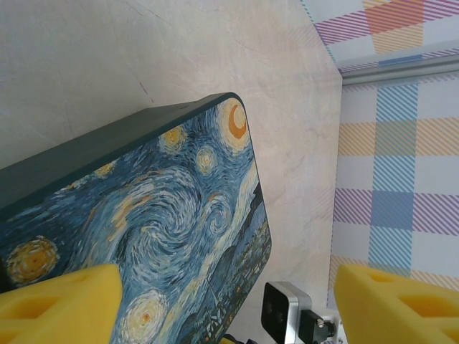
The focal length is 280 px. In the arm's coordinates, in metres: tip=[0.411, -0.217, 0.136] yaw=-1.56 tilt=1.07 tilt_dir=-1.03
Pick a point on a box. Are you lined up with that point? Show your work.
Box: pixel (158, 208)
Where the gripper would land if lowered straight down: (144, 260)
Gap right in the image: about 0.007 m
Gap up in the image: about 0.020 m
Image right, in the arm's axes = (cos(yaw), sin(yaw)) = (cos(-1.56), sin(-1.56)) = (0.011, -1.000)
Image up, in the arm's axes = (-sin(yaw), cos(yaw)) = (1.000, 0.011)
Move = gap right * image right + gap up * image up = 0.007 * (0.011, -1.000) + 0.020 * (1.000, 0.011) = (0.020, -0.007) m
Target = tip + move = (0.411, -0.217) + (0.020, -0.007) = (0.431, -0.224) m
Distance to move = sqrt(0.020^2 + (-0.007)^2) = 0.021 m
Lined up (within 0.02 m)? 0.021 >= 0.02, so no
